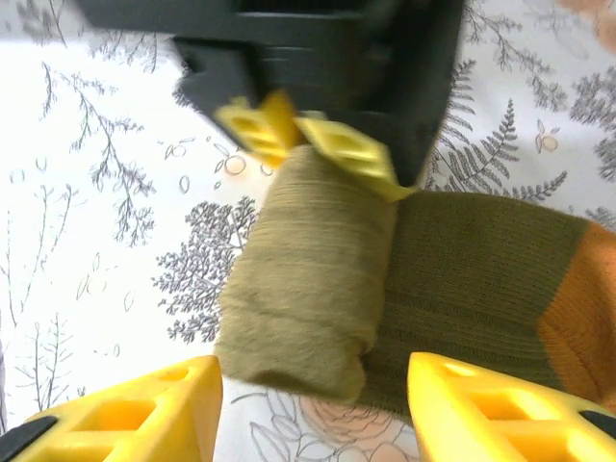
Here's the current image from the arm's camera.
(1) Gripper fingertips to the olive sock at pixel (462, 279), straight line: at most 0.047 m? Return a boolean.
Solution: false
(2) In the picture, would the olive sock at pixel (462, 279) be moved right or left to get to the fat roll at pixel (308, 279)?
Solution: left
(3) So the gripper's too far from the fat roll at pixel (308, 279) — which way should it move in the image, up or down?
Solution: up
